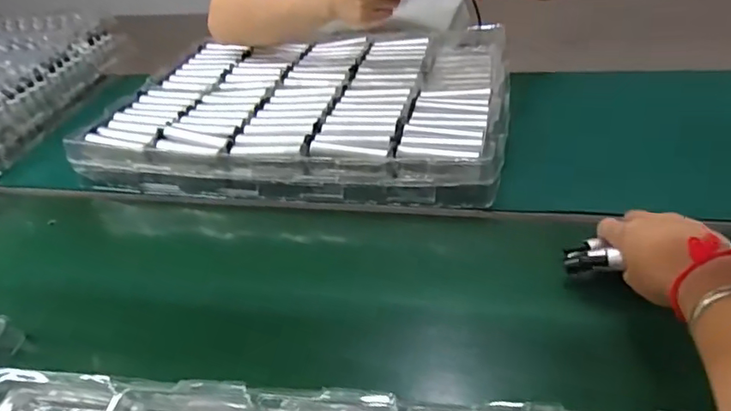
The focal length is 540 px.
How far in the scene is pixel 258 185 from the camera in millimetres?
606

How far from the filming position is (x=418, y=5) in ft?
2.78

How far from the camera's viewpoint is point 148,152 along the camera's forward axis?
0.63 m

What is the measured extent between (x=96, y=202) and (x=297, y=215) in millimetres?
260

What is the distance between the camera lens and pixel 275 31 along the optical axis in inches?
33.43

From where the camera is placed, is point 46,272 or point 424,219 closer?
point 424,219

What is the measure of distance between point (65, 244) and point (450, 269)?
0.48m

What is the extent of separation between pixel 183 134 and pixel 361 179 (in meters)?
0.24

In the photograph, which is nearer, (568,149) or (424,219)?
(424,219)

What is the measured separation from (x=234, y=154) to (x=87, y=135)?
0.676 ft

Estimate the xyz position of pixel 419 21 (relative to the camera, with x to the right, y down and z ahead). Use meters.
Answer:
(0.088, -0.296, 0.860)

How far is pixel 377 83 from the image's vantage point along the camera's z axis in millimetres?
714

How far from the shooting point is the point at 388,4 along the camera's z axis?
64.7 cm

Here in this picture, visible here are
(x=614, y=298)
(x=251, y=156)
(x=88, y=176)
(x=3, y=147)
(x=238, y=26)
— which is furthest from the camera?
(x=238, y=26)

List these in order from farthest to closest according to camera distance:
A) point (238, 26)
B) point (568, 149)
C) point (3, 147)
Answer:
point (568, 149) > point (238, 26) > point (3, 147)

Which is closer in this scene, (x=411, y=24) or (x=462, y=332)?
(x=462, y=332)

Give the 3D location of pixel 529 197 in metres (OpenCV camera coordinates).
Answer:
(0.460, -0.022, 1.495)

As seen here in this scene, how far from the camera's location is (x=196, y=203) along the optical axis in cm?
64.1

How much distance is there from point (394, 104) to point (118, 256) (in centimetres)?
39.9

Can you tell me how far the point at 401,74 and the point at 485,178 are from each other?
24.8 cm

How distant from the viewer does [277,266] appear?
2.165 feet

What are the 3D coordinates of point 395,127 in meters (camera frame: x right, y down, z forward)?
(0.034, -0.087, 0.599)

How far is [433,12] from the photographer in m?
0.86
